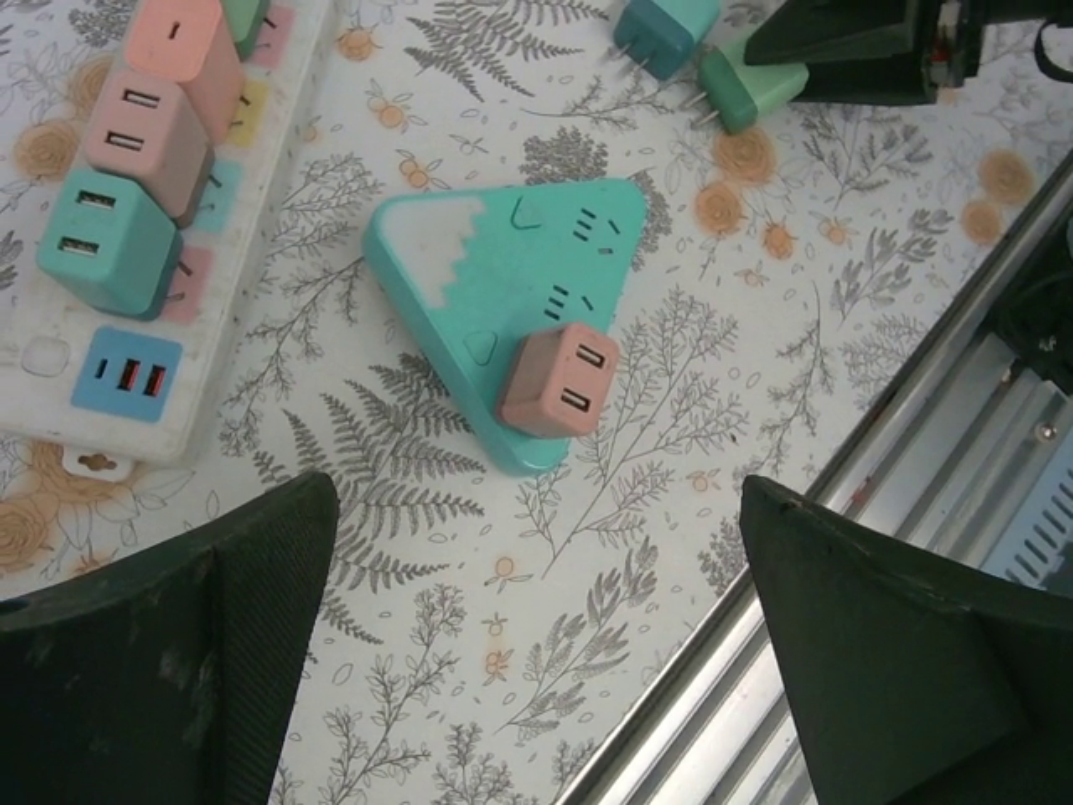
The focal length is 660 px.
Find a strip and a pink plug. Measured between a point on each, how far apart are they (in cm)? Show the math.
Strip: pixel (101, 361), depth ≈ 26.0 cm
Pink plug: pixel (562, 379), depth ≈ 24.2 cm
Difference across the image ≈ 18.3 cm
Depth difference = 26.0 - 24.2 = 1.8 cm
Distance = √(difference across the image² + depth difference²) = √(18.3² + 1.8²) = 18.4 cm
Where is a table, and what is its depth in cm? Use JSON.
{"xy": [738, 353], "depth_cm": 35.0}
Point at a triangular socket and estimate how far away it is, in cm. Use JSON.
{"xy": [487, 252], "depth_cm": 28.8}
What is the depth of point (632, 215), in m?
0.32
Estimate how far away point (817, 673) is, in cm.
10.6
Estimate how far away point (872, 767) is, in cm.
8.8
